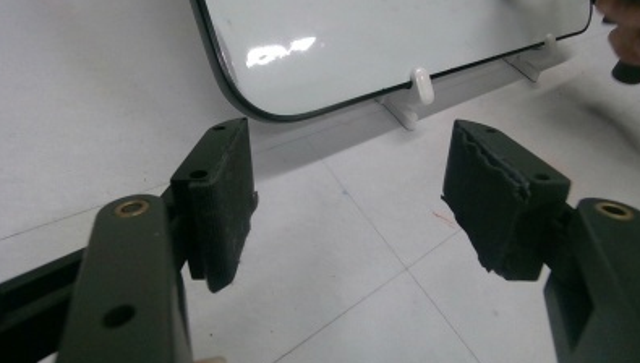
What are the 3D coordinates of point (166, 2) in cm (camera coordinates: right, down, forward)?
(-10.9, -12.8, 25.1)

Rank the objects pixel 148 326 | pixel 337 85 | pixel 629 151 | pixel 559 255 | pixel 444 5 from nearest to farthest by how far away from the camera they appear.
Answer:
pixel 148 326 → pixel 559 255 → pixel 337 85 → pixel 444 5 → pixel 629 151

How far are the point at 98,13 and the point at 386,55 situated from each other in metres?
0.185

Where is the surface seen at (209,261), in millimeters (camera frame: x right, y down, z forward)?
(-26, 19, 85)

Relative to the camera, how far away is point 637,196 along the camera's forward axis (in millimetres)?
251

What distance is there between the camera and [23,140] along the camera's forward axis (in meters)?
0.162

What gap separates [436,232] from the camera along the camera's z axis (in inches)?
7.38

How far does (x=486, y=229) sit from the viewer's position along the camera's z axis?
0.091 m

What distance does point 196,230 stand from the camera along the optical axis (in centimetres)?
8.3

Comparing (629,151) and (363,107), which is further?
(629,151)

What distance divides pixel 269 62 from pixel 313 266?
0.312 ft

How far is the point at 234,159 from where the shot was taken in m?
0.095

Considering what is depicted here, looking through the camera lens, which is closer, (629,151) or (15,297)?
(15,297)

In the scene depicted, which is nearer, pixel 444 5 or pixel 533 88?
pixel 444 5

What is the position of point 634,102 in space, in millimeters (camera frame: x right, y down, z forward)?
(315, -79, 341)

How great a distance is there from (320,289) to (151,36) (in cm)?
19.0

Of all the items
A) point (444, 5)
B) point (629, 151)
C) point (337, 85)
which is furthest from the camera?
point (629, 151)

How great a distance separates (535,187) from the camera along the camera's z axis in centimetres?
7.6

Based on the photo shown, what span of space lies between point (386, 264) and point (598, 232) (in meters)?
0.110

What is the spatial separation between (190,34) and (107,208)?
0.194 m

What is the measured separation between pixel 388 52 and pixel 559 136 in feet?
0.567

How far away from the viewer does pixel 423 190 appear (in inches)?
8.00

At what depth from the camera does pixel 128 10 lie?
235 millimetres
